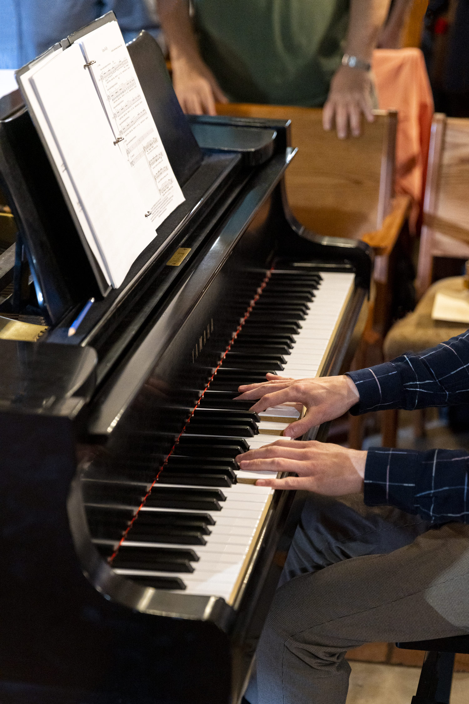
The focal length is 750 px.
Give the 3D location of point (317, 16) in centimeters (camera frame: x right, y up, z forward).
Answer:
(29, 117, 262)

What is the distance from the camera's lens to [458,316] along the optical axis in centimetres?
244

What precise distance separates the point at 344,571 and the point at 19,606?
22.0 inches

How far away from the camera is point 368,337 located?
267cm

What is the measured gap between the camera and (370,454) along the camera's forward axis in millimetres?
1254

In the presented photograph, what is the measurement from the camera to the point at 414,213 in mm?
3238

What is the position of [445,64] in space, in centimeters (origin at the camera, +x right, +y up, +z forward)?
(115, 156, 406)

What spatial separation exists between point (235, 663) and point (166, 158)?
0.96m

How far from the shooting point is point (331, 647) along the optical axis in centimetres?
132

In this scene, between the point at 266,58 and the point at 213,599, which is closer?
the point at 213,599

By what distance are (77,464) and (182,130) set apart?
1005 mm

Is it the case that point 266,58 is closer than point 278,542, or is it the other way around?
point 278,542

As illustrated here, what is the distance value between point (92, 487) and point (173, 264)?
1.66ft

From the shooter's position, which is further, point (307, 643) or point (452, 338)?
point (452, 338)

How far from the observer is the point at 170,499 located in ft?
3.87

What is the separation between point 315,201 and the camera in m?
2.63

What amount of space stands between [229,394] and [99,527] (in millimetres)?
462

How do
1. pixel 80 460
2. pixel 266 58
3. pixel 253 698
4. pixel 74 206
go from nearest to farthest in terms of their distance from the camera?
pixel 80 460, pixel 74 206, pixel 253 698, pixel 266 58

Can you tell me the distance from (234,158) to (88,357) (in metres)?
0.96

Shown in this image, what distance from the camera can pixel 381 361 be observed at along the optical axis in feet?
9.25

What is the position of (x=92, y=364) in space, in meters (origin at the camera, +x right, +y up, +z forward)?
(-0.19, -0.02, 1.00)

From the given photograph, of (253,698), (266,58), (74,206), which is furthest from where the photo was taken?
(266,58)

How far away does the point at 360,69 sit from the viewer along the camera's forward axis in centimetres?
255
